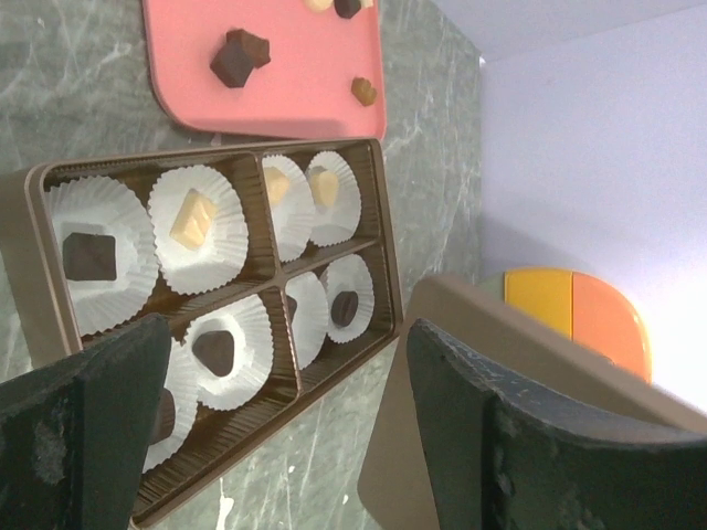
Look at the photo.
For someone behind the camera facing the same way, is the dark chunk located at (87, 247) on their right-hand side?
Answer:
no
When adding a border on one side to centre the dark chunk, which side is left without a border, left or right?
Answer:
right
